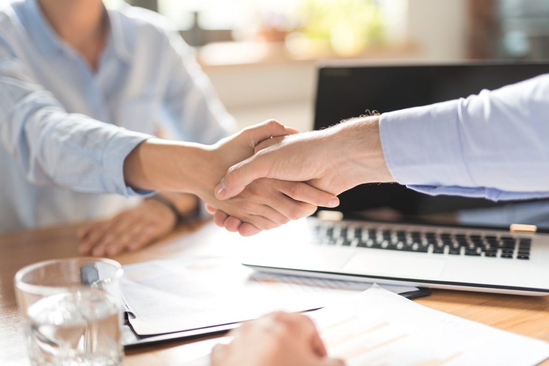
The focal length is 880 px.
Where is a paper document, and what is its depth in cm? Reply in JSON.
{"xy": [219, 294], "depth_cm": 87.4}
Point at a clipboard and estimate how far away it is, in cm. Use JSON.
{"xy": [205, 331], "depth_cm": 79.1}
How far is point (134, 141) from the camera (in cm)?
101.7
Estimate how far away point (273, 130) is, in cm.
99.6
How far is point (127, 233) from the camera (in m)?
1.072
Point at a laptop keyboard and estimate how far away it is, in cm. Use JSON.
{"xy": [424, 241], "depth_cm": 96.2}
